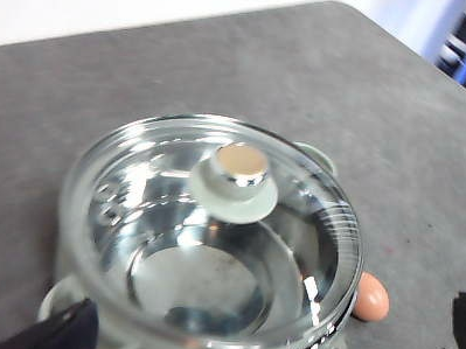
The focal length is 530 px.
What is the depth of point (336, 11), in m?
1.082
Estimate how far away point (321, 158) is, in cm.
54.1
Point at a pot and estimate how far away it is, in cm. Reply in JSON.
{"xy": [200, 286], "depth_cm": 50.4}
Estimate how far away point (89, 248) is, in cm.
37.3
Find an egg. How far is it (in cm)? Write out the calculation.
Position in the image: (369, 299)
Edges: (369, 321), (377, 277)
Size in pixels = √((377 − 369)² + (321 − 277)²) = 45 px
True size ≈ 4.6 cm
Depth = focal length × true size / size in pixels = 530 × 4.6 / 45 = 54.2 cm
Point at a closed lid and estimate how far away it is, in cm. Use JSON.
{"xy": [209, 234], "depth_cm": 53.0}
